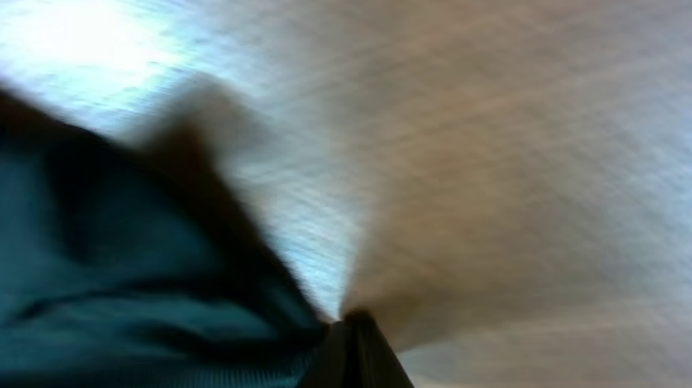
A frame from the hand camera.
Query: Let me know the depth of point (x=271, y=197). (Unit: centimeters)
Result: 8.2
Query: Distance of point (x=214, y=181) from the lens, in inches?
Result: 3.3
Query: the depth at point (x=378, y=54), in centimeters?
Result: 6.5
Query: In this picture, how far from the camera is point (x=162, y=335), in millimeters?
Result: 98
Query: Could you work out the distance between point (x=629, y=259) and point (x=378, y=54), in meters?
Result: 0.057
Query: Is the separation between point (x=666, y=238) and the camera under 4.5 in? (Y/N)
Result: Y
